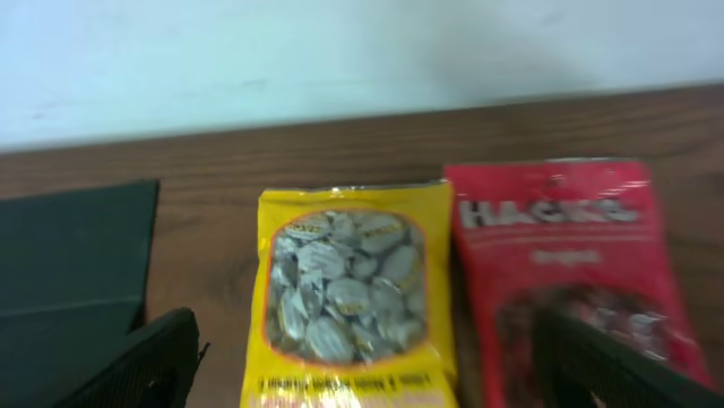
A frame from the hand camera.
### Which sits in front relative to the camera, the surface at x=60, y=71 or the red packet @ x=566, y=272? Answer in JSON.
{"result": "red packet @ x=566, y=272"}

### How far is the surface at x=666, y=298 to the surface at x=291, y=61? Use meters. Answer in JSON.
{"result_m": 0.236}

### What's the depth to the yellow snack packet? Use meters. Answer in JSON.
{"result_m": 0.178}

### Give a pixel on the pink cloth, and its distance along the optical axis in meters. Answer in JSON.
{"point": null, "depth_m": null}

